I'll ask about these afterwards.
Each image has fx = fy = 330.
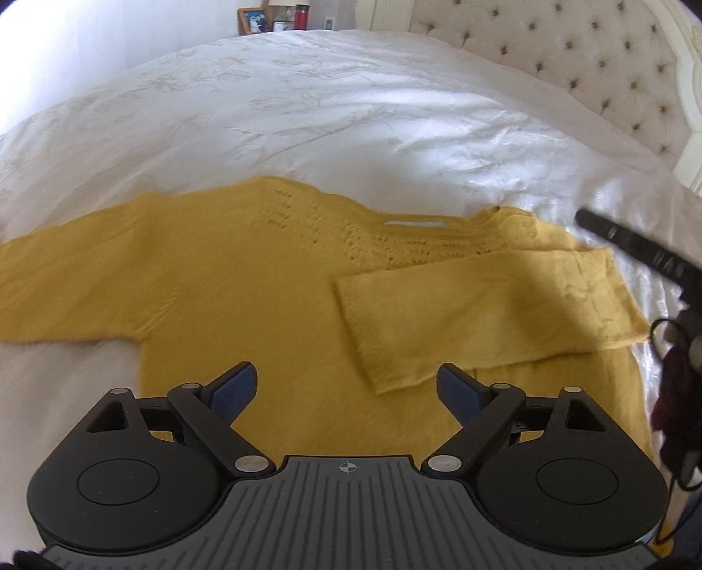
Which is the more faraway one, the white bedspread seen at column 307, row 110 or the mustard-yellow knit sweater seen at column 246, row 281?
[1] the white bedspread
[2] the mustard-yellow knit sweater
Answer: [1]
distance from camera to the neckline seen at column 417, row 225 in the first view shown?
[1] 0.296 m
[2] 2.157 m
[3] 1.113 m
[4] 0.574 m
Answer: [1]
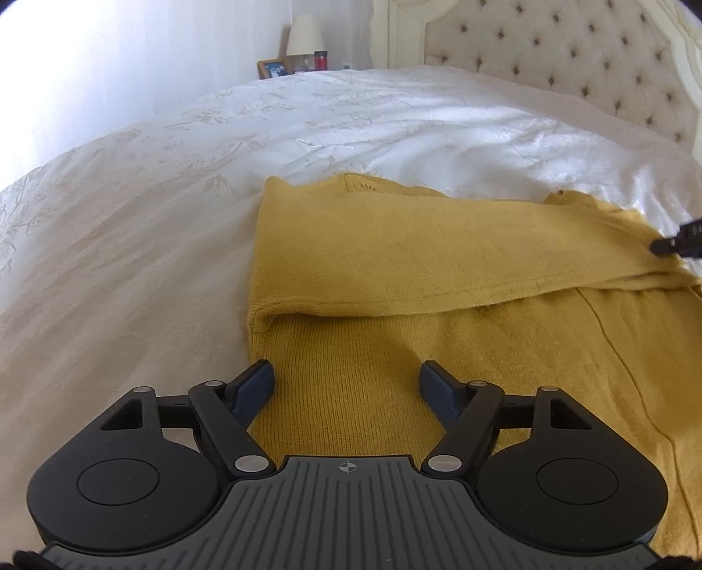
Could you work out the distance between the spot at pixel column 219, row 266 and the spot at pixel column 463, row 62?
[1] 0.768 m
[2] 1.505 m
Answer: [2]
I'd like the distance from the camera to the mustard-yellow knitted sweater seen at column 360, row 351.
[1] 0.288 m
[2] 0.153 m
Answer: [2]
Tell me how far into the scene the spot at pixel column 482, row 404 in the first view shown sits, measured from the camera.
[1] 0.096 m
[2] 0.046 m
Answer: [1]
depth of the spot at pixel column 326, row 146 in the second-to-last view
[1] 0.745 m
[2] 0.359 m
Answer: [2]
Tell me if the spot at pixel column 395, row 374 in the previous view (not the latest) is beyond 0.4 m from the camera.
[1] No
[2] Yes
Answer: [1]
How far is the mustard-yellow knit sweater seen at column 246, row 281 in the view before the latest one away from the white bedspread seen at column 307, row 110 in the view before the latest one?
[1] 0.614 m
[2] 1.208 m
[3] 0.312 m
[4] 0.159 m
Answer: [3]
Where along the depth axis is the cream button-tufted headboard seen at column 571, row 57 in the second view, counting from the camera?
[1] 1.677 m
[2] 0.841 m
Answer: [2]
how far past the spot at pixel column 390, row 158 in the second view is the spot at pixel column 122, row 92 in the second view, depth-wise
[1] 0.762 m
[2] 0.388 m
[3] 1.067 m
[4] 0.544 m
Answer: [4]
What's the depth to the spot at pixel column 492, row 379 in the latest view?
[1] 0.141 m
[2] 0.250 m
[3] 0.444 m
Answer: [1]
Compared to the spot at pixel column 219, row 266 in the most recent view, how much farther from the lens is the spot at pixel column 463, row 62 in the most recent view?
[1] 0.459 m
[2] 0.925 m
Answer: [2]
